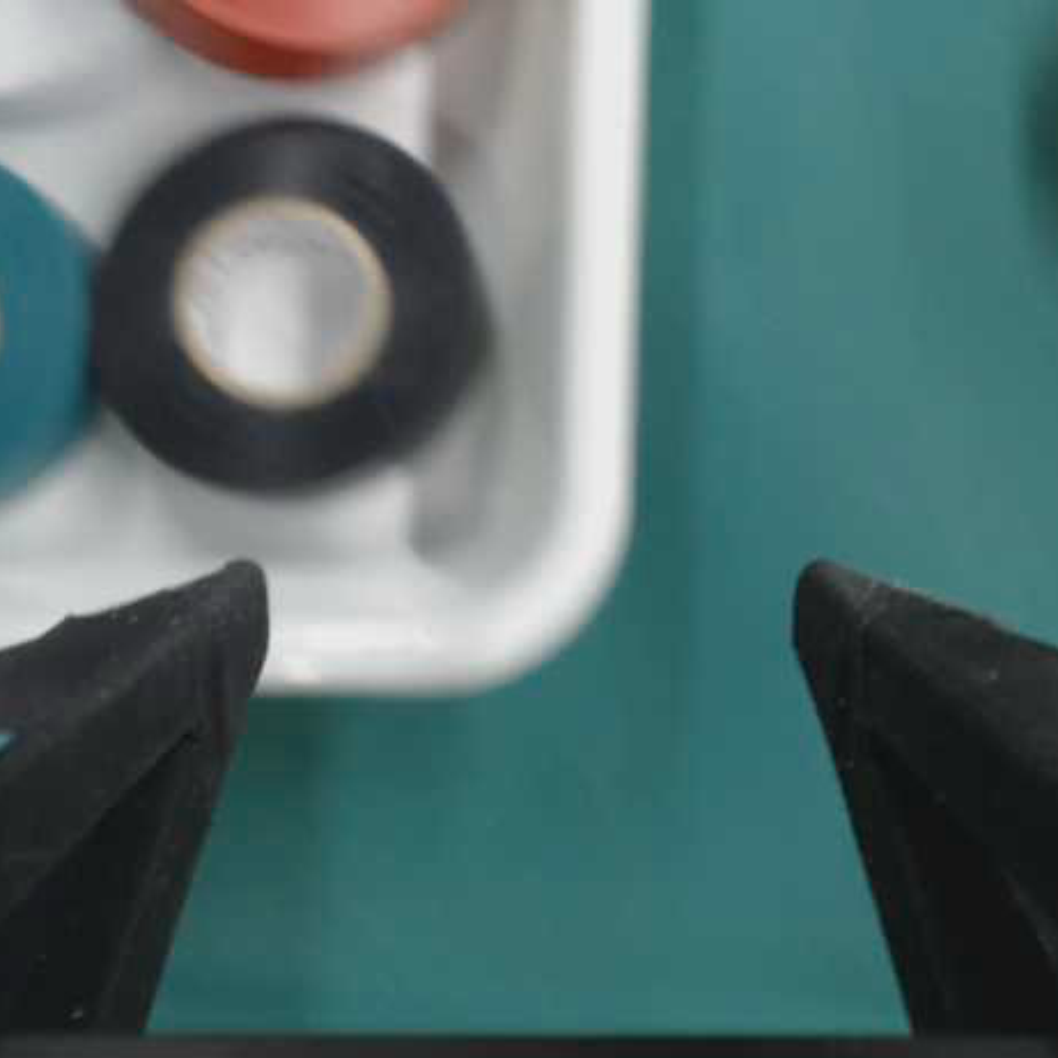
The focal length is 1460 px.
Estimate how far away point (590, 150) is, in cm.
23.5
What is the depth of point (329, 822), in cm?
27.0
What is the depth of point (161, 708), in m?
0.133
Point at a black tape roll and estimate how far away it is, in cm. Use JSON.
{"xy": [333, 177], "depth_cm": 25.9}
